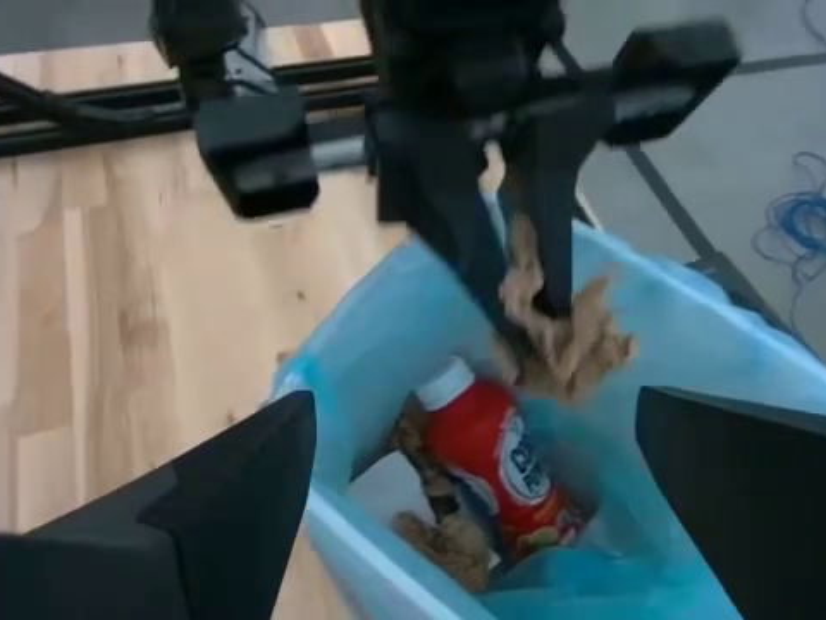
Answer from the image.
To aim directly at the red white-capped container located at (493,452), the end effector must shift, in its own camera frame, down.
The camera sees the crumpled brown paper wad located at (560,336) at a depth of 7.5 inches.
The z-distance from the camera to the red white-capped container located at (493,452) is 14.6 inches.
To bring the tool in line with the red white-capped container located at (493,452), nudge it right.
Relative to the jaws, the side-to-side position of the crumpled brown paper wad located at (560,336) is 1.4 inches to the right.
